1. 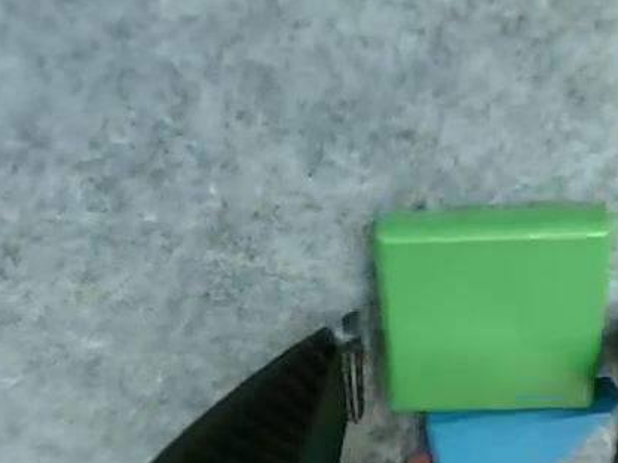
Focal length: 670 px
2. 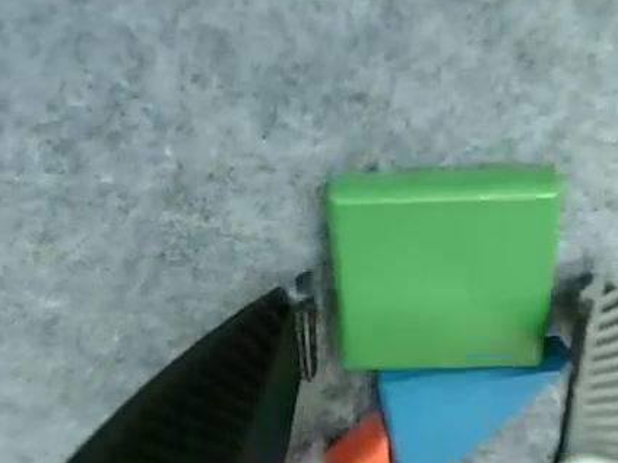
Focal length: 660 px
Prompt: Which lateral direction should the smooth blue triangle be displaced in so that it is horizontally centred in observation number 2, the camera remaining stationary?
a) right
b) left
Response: b

